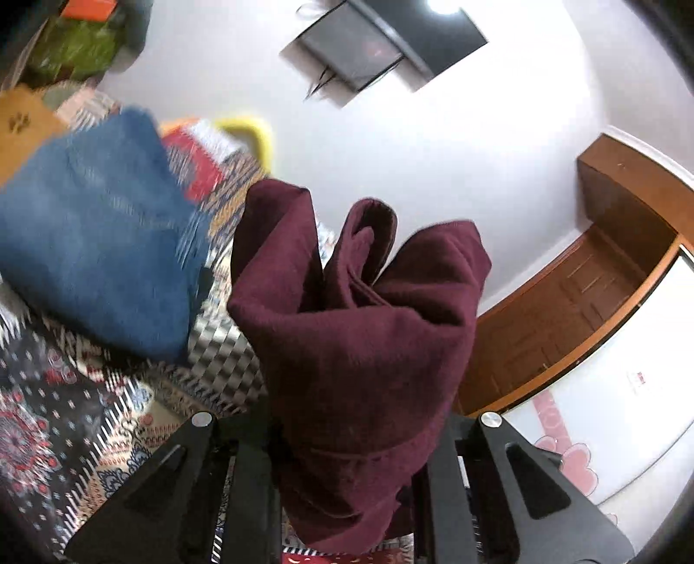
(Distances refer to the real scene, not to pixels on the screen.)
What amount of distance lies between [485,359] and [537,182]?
4.399 feet

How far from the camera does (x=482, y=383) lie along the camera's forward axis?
1694 mm

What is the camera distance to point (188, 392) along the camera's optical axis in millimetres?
230

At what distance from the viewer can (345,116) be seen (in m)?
1.077

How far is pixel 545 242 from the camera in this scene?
1.710 m

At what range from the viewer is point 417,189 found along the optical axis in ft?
4.482

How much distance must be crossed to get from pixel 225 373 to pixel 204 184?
1.135 feet

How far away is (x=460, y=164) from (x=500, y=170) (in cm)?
29.2

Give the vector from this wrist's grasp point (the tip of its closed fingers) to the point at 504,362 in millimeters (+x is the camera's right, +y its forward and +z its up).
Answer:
(1151, 1523, -572)

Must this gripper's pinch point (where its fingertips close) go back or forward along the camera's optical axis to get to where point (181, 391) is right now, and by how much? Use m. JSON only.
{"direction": "forward", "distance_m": 0.094}

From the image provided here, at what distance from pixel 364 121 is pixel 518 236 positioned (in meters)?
1.348

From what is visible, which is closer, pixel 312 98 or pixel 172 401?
pixel 172 401

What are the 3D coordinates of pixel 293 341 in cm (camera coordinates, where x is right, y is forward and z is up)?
(-1.0, 4.9, -1.2)

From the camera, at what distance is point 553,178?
1.342m

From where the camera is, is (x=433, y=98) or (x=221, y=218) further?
(x=433, y=98)

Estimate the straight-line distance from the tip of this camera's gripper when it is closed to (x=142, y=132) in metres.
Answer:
0.351

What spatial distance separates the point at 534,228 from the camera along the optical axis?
1.604 m

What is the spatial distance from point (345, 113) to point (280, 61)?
400 mm

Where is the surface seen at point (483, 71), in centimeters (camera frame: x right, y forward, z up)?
(68.9, 91.3, 106.1)

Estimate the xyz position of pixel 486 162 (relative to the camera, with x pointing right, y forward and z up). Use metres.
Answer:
(0.791, 1.267, 0.673)

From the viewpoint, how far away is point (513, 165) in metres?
1.278

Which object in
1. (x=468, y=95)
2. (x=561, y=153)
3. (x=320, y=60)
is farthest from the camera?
(x=561, y=153)

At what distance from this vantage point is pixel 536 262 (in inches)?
71.78

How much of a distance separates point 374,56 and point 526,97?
3.015ft

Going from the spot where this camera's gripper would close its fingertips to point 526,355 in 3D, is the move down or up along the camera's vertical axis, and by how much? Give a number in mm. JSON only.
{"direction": "down", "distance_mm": 505}

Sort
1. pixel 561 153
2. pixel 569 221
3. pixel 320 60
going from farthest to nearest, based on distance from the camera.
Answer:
pixel 569 221 > pixel 561 153 > pixel 320 60

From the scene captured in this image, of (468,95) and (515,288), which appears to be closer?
(468,95)
